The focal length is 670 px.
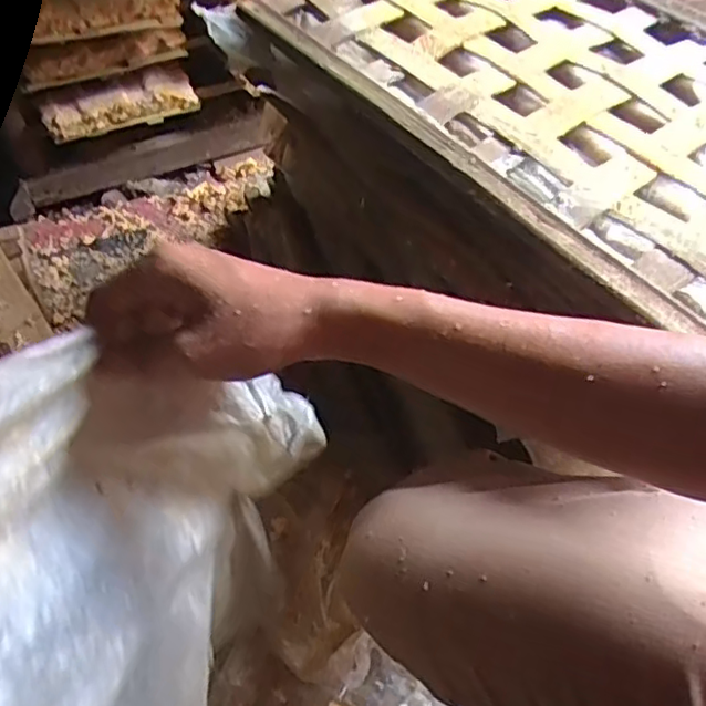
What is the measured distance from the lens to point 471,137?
0.53 metres

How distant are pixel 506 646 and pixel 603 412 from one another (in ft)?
0.52

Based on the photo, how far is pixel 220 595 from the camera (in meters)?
0.54

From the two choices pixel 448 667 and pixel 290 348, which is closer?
pixel 290 348

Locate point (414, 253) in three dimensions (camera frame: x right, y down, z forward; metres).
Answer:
(0.049, -0.078, 0.535)

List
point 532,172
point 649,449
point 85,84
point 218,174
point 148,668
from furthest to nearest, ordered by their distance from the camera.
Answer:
1. point 218,174
2. point 85,84
3. point 532,172
4. point 148,668
5. point 649,449

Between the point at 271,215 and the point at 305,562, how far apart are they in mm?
534

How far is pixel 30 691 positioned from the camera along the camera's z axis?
290 millimetres

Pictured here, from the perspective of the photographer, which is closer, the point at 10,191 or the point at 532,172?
the point at 532,172

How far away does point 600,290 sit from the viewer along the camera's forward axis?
433 mm

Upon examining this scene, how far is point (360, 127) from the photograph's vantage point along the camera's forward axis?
0.56 m

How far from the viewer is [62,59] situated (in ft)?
3.38

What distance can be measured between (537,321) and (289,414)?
179 mm

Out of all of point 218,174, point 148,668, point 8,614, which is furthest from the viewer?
point 218,174

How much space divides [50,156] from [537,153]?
3.030 feet

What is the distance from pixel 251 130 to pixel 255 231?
1.065ft

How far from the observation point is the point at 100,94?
1.09 m

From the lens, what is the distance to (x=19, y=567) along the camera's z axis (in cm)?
31.7

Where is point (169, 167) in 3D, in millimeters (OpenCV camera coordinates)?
(-334, -338, 1230)

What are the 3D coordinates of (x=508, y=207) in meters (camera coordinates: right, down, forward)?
(0.109, -0.102, 0.471)

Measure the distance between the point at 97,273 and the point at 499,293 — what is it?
30.03 inches

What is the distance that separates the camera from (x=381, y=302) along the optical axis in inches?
13.03

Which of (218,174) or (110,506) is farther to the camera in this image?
(218,174)
